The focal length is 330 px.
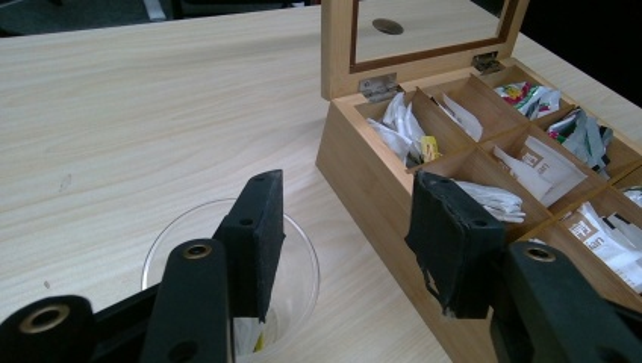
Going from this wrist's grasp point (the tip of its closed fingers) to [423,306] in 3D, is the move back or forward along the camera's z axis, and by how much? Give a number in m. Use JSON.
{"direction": "forward", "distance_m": 0.110}

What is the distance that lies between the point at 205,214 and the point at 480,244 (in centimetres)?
11.3

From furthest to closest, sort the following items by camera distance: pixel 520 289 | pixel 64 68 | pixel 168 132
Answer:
pixel 64 68, pixel 168 132, pixel 520 289

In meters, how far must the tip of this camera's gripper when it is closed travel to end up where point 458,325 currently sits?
0.139

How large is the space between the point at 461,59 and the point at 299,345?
0.904 feet

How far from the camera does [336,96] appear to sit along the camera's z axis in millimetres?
249

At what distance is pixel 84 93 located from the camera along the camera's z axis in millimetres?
309

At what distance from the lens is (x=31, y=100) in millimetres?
292

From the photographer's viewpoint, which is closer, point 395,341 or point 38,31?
point 395,341

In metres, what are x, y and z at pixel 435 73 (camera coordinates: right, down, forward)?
(0.101, -0.096, 0.291)

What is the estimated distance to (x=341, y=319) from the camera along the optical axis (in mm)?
220

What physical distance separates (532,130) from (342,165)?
0.158 meters

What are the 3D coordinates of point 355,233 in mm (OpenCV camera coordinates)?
(27, 42, 263)

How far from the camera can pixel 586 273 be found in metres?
0.199

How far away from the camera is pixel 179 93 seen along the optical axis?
331 mm

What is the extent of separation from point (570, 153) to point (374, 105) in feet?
0.504

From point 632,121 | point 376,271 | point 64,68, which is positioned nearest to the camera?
point 376,271

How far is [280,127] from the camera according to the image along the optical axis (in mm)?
324

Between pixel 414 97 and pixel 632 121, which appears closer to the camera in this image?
pixel 414 97

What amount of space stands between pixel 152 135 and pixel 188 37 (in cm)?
17.0

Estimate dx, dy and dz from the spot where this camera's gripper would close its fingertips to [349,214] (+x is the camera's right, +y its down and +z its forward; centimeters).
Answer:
(1.4, 2.0, 16.0)

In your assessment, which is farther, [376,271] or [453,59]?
[453,59]

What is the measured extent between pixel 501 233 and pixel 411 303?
18.0 centimetres

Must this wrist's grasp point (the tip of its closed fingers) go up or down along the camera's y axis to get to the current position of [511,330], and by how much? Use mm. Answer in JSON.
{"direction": "down", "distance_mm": 23}

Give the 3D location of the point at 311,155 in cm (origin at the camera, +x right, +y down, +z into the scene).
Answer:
(-0.9, -2.5, 30.8)

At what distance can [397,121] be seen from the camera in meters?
0.242

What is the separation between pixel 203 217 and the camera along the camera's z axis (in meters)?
0.145
